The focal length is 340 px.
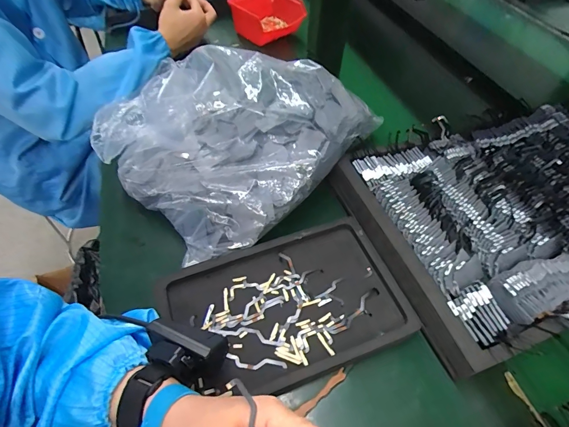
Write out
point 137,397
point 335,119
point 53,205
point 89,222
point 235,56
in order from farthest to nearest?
point 89,222, point 53,205, point 235,56, point 335,119, point 137,397

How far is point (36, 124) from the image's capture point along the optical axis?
0.609 meters

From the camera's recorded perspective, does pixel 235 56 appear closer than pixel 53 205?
Yes

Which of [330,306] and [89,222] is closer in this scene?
[330,306]

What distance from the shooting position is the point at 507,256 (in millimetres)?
377

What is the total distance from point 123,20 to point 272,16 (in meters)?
0.570

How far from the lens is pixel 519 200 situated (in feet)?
1.408

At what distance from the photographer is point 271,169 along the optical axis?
424mm

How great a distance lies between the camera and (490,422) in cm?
31.2

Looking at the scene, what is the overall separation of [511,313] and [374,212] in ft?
0.565

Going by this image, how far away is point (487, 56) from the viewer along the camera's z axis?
1.111 meters

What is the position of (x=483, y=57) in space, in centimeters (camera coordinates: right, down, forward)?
(65.7, -51.6, 111.6)

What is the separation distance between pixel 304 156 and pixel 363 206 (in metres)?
0.099

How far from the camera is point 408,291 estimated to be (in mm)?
363

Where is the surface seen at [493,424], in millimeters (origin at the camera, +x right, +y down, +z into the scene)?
(193, 195, 311)

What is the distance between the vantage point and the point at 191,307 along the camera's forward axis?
0.378 metres

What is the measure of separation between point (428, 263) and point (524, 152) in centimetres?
26.2

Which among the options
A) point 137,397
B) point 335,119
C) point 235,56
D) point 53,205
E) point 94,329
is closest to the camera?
point 137,397

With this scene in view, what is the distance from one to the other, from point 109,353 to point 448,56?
883 mm

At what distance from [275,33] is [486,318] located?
0.898m

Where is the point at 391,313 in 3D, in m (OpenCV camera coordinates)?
(0.115, 0.108, 0.364)

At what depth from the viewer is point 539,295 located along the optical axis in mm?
342

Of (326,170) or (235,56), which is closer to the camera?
(326,170)
